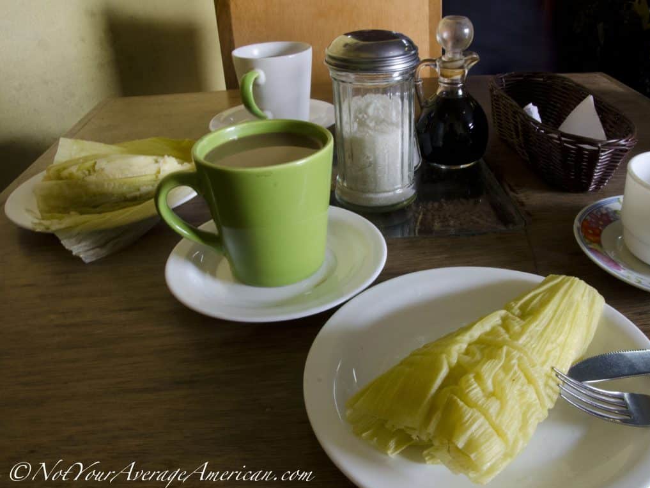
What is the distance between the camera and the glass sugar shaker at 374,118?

0.570 metres.

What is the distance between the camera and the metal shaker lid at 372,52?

0.534 metres.

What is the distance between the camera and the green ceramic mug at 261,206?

0.443 metres.

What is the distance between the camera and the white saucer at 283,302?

0.460 metres.

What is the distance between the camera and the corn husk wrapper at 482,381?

0.353 metres.

